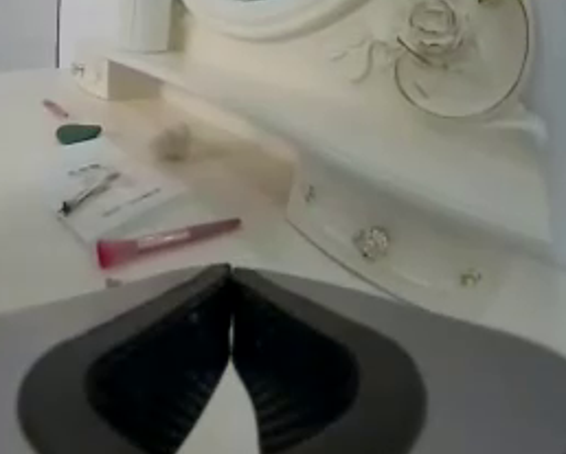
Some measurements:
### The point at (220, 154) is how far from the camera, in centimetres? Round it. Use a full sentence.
The point at (220, 154) has a depth from the camera of 39 centimetres.

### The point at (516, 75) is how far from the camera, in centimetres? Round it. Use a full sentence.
The point at (516, 75) has a depth from the camera of 23 centimetres.

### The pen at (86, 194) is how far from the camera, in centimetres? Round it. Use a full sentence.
The pen at (86, 194) has a depth from the camera of 27 centimetres.

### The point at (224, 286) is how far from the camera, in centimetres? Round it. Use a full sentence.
The point at (224, 286) has a depth from the camera of 11 centimetres.

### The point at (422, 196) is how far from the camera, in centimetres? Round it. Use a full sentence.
The point at (422, 196) has a depth from the camera of 21 centimetres.

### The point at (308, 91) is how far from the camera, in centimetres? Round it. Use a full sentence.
The point at (308, 91) has a depth from the camera of 36 centimetres.

